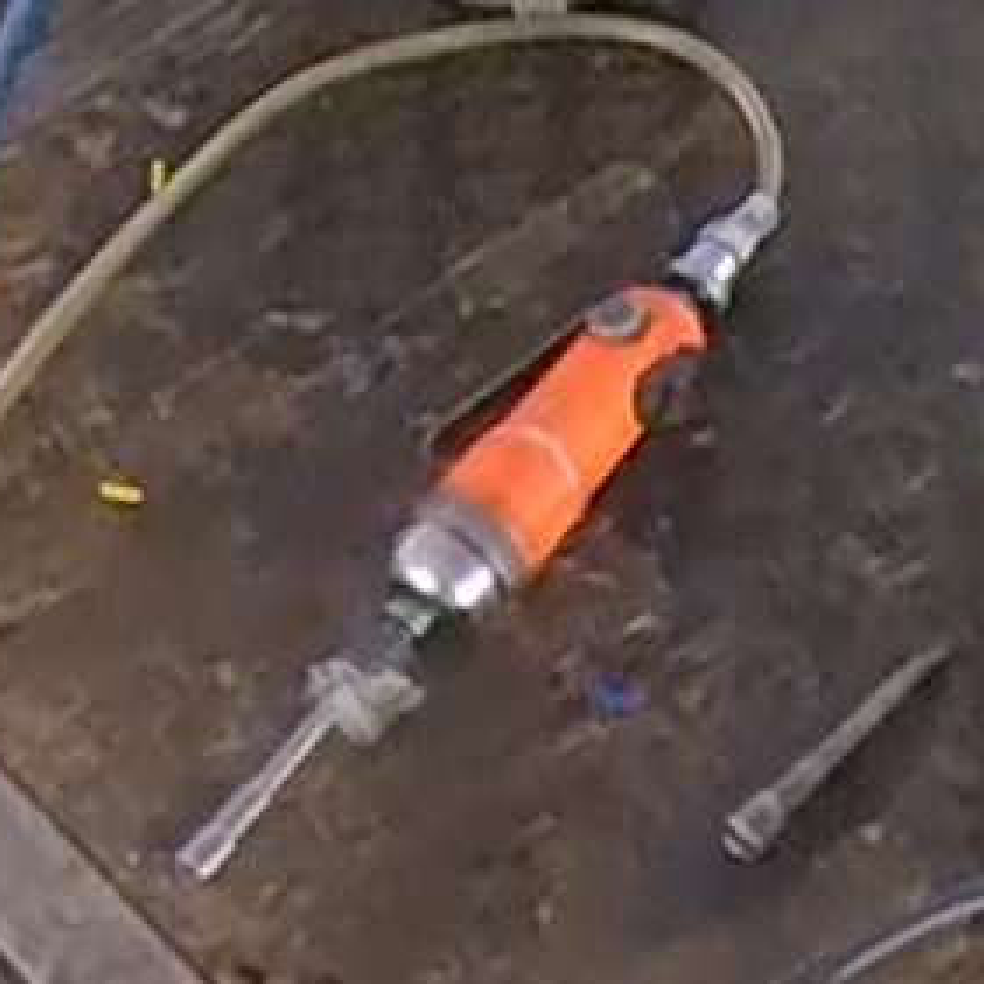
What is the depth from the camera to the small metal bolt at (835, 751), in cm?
71.1
